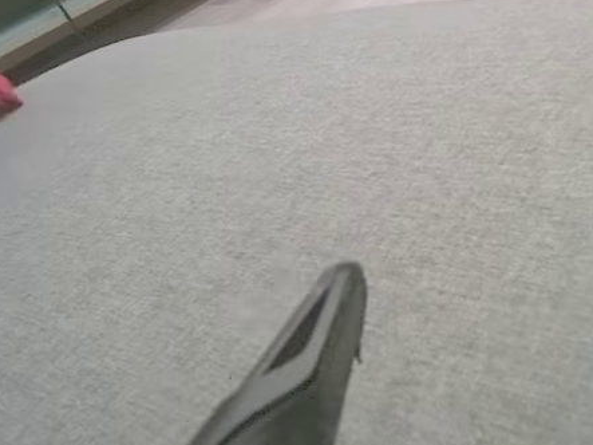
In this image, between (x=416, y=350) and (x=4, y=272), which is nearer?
(x=416, y=350)

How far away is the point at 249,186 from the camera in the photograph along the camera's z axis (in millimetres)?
215

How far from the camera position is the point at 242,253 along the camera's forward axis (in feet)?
0.604

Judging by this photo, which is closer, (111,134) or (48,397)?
(48,397)

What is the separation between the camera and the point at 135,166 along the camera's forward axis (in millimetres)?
270

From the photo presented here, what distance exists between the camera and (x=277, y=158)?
224 mm

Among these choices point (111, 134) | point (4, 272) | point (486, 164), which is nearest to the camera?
point (486, 164)

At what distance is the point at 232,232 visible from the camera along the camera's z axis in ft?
0.645

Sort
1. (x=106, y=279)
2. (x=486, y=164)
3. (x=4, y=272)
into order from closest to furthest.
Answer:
(x=486, y=164) < (x=106, y=279) < (x=4, y=272)

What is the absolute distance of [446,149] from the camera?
0.182 m

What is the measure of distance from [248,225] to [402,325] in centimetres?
7.2

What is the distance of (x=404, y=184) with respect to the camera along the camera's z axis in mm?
177

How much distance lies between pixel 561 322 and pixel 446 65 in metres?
0.144

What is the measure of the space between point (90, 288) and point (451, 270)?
0.362ft

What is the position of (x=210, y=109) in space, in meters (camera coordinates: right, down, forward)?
(-0.034, -0.047, 0.295)

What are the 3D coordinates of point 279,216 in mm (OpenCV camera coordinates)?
(-4, -2, 191)

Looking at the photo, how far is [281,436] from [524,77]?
0.159 m

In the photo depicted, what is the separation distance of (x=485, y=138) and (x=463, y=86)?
4.3 centimetres

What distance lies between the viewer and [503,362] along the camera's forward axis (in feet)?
0.375

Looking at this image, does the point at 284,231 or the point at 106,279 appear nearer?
the point at 284,231

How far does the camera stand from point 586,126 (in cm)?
16.1

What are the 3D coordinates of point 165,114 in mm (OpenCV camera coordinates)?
(-54, -46, 312)
